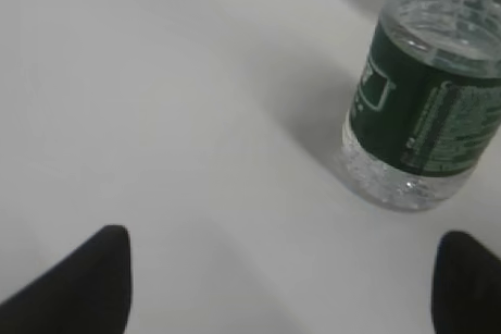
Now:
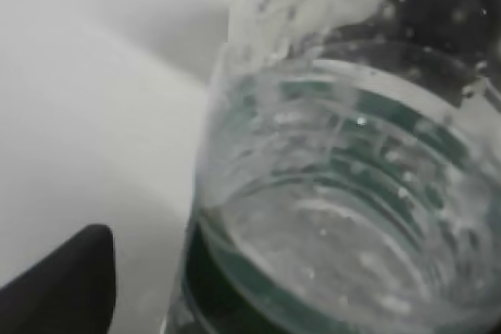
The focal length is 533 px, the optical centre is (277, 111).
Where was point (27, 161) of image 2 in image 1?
[268, 39]
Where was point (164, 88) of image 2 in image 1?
[347, 9]
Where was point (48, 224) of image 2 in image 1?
[280, 70]
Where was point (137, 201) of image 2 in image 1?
[329, 67]
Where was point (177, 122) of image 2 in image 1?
[355, 29]
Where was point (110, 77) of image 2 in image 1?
[313, 0]
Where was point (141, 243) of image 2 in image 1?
[331, 87]
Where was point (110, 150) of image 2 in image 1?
[313, 39]
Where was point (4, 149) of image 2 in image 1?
[255, 32]
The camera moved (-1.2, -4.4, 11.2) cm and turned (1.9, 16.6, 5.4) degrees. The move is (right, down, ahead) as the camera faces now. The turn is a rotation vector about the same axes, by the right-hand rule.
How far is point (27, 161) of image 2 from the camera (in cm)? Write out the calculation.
Match in image 1: (268, 39)
Lens distortion: small
With the camera's turn undone = (268, 39) rotated by (-1.9, -16.6, -5.4) degrees = (102, 63)
Disparity in y = 63 - 161 = -98 px
Pixels from centre = 63 - 111 = -48 px
Depth = (focal length * move down - pixels from centre * move ahead) / disparity = (533 * (-4.4) - (-48) * 11.2) / (-98) = (-2345.2 - (-537.6)) / (-98) = -1807.6 / (-98) = 18.4 cm
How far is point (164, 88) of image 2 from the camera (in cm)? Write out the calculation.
Match in image 1: (347, 9)
Lens distortion: small
With the camera's turn undone = (347, 9) rotated by (-1.9, -16.6, -5.4) degrees = (183, 28)
Disparity in y = 28 - 88 = -60 px
Pixels from centre = 28 - 111 = -83 px
Depth = (focal length * move down - pixels from centre * move ahead) / disparity = (533 * (-4.4) - (-83) * 11.2) / (-60) = (-2345.2 - (-929.6)) / (-60) = -1415.6 / (-60) = 23.6 cm
